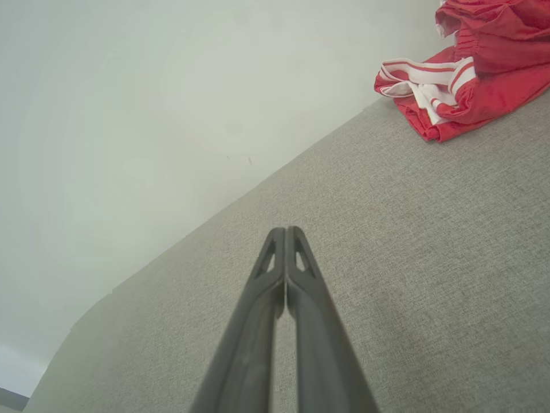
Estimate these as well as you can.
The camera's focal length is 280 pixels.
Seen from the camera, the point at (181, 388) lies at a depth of 0.24 m.
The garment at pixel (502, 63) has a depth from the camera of 0.23 m.
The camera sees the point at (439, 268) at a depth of 0.17 m.
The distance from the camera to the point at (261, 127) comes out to 0.60 m.
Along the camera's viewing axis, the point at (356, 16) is 0.51 m out.
